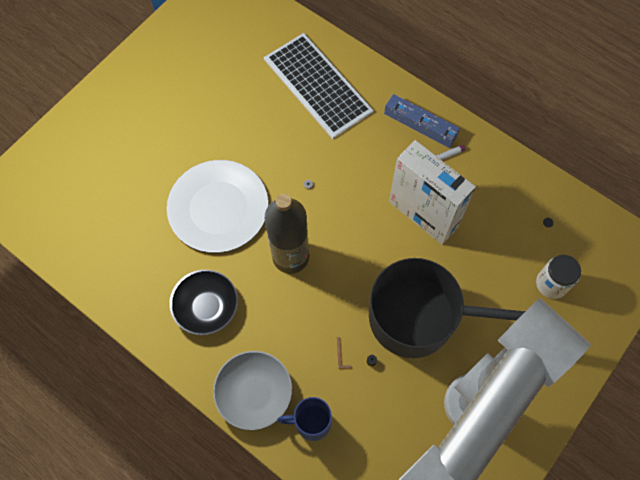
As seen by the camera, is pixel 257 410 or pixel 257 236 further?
pixel 257 236

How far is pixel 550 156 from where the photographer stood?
2754 mm

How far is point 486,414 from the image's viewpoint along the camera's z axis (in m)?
1.090

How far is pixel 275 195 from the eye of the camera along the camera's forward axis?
69.41 inches

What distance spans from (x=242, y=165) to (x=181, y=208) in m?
0.182

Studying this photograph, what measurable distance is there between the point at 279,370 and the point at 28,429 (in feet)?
4.089

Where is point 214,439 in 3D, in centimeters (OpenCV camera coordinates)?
(-34.7, 65.7, 237.5)

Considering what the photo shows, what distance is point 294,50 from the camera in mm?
1900

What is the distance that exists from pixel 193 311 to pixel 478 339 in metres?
0.650

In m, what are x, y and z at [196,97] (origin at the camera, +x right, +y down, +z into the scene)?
(-0.320, -0.369, 1.869)

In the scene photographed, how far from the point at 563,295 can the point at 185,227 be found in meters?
0.893

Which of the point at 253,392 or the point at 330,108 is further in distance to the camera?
the point at 330,108

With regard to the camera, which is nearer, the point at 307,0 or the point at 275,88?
the point at 275,88

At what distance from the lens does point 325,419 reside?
155.9 cm

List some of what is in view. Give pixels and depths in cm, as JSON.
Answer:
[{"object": "box", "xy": [421, 121], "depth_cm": 178.9}, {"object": "bowl", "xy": [252, 390], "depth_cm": 158.3}]

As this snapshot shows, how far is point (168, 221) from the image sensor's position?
174.0cm

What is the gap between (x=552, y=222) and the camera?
5.668ft

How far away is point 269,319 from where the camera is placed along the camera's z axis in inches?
64.84
